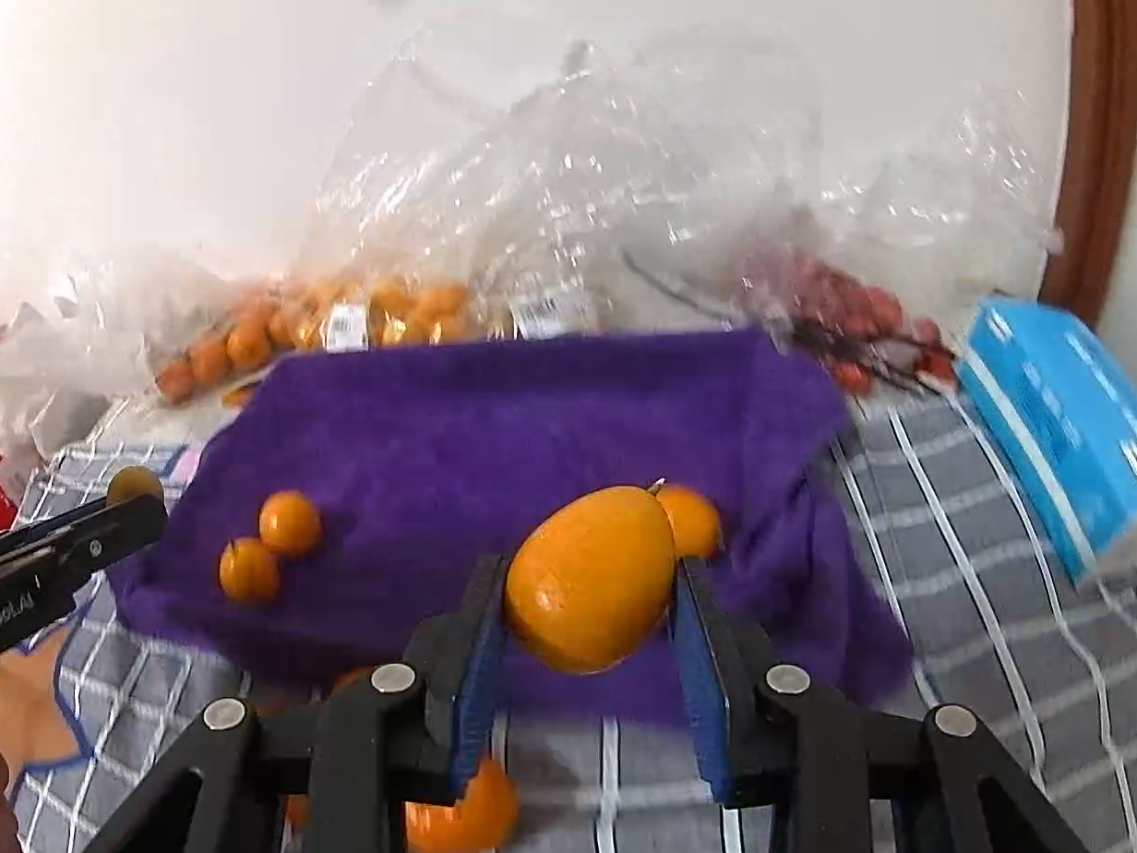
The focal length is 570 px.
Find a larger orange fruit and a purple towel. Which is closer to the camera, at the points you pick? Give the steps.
Larger orange fruit: pixel (587, 593), depth: about 10.3 cm
Purple towel: pixel (428, 460), depth: about 31.4 cm
Comparison: 10.3 < 31.4
Closer: larger orange fruit
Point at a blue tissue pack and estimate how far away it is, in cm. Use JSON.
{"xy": [1069, 451], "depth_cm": 19.6}
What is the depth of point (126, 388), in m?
0.349
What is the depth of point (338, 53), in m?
0.357
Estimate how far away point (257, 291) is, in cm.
44.5
